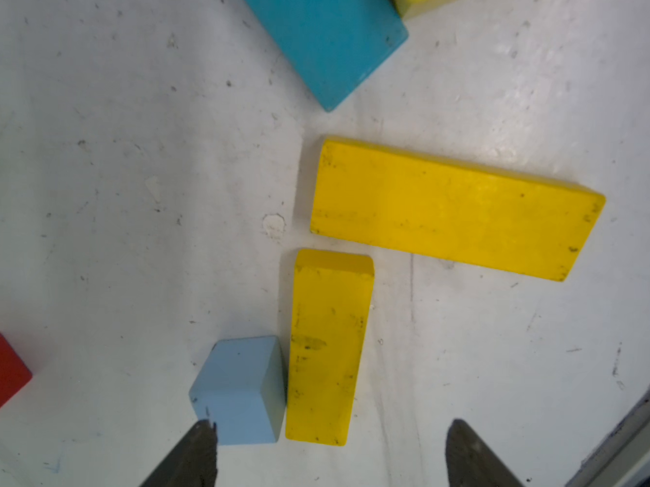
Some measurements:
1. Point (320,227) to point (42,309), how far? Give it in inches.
about 5.4 in
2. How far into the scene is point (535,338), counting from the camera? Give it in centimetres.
about 14.0 cm
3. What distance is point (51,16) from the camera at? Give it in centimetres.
about 10.1 cm
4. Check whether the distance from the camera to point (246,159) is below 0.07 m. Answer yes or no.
no
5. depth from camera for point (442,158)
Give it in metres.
about 0.106 m
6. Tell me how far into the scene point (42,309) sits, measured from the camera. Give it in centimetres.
about 14.8 cm
